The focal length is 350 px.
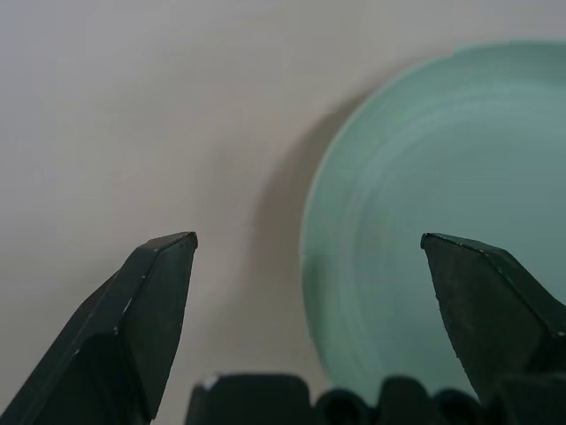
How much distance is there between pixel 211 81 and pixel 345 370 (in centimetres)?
14.3

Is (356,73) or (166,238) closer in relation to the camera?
(166,238)

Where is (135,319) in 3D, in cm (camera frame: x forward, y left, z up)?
(6.5, 2.7, -2.0)

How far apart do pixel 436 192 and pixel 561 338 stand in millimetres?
102

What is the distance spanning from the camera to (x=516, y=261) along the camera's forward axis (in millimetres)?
76

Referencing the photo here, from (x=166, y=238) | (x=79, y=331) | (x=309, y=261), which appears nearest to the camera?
(x=79, y=331)

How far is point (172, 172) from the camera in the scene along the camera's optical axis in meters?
0.16

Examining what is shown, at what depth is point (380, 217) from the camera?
15.2cm

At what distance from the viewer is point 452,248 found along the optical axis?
9.1cm

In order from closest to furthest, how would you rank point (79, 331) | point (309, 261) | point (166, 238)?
point (79, 331)
point (166, 238)
point (309, 261)

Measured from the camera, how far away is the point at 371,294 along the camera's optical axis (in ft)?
0.47

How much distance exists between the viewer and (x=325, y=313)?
14.0 centimetres

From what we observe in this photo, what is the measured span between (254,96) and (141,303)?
0.13m

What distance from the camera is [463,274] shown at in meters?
0.09

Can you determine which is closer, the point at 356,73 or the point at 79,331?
the point at 79,331

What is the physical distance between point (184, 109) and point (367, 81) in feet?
0.29

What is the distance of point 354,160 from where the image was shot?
0.15m

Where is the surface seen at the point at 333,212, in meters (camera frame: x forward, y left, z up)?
(0.150, -0.023, 0.001)

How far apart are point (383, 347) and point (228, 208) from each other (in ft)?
0.29

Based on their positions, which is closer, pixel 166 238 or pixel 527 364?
pixel 527 364

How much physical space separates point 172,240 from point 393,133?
112 mm

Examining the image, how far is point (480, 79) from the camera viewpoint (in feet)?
0.53

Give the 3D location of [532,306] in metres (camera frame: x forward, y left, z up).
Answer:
(0.065, -0.048, -0.017)
